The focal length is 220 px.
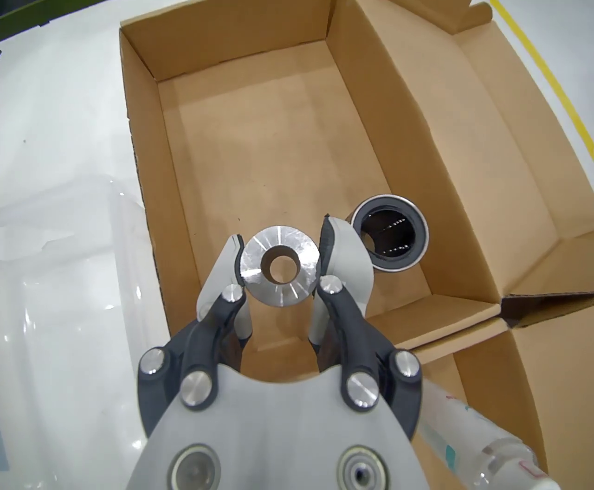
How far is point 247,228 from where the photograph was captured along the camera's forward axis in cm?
21.2

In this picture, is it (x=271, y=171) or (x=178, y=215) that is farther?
(x=271, y=171)

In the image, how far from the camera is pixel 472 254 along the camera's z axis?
14.8 cm

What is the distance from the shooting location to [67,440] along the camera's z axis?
0.18 m

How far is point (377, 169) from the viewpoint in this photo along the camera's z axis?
0.723ft

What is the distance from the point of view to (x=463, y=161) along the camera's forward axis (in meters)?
0.16

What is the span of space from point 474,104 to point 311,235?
8.65 inches

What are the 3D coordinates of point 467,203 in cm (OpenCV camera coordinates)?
(12.6, -2.5, 14.8)

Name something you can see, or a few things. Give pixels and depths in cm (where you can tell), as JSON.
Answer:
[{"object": "black sleeve", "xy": [389, 238], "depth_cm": 16.8}, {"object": "silver ring", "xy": [283, 242]}, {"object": "box", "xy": [261, 139], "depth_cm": 22.8}]

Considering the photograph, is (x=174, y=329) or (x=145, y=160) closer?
(x=174, y=329)

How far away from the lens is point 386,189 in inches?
8.53

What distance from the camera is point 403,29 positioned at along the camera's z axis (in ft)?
0.65

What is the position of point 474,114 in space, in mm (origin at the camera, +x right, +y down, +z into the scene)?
(184, -121, 202)

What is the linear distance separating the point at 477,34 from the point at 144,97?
1.411 ft

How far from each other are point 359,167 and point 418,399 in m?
0.20

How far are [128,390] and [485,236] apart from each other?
0.32m

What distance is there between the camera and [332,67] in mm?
243

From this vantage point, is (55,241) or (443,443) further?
(55,241)
